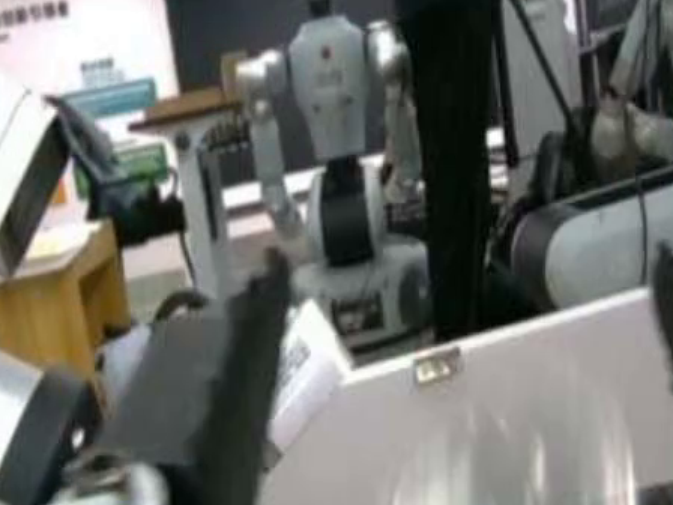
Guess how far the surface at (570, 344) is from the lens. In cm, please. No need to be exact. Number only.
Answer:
67
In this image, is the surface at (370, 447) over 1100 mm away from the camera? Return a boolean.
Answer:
False
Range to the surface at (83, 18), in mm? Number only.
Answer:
6140
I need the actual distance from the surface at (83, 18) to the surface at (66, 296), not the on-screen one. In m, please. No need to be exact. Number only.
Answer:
4.75
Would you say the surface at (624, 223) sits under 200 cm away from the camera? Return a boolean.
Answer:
True
